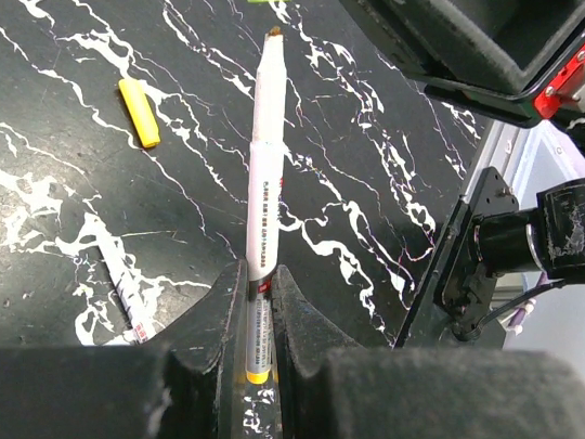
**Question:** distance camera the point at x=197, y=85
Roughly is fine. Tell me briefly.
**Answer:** Roughly 0.29 m from the viewpoint.

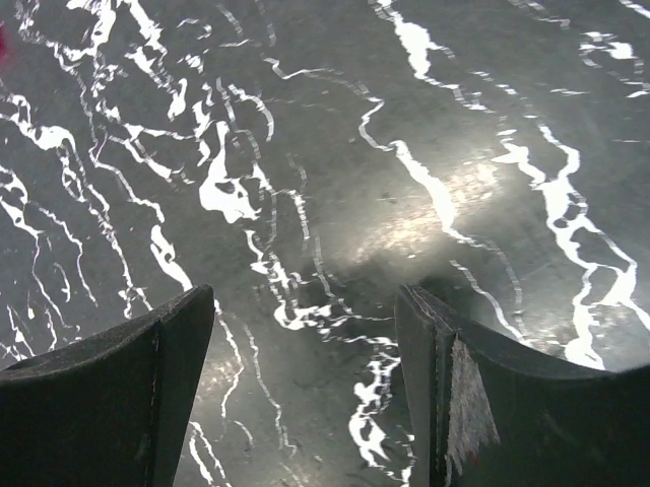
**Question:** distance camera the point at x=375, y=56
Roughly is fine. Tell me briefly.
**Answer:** Roughly 0.19 m from the viewpoint.

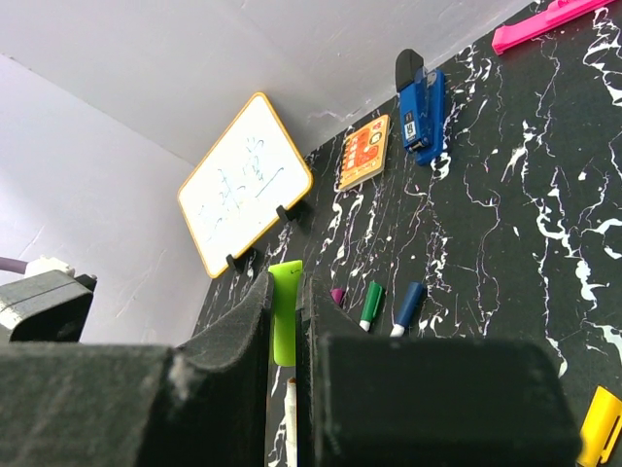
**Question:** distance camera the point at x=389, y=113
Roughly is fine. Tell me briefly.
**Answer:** Roughly 0.55 m from the viewpoint.

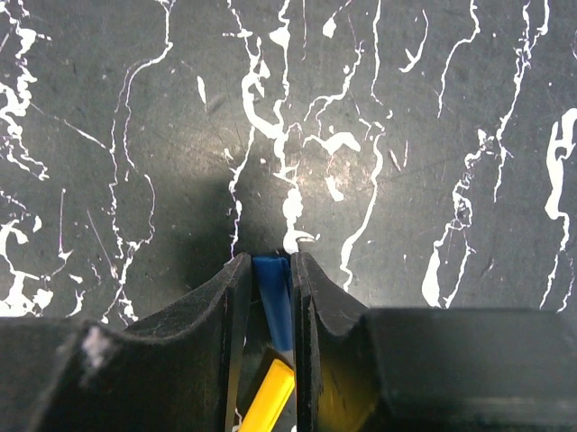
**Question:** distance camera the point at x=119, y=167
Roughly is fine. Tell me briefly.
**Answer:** Roughly 0.14 m from the viewpoint.

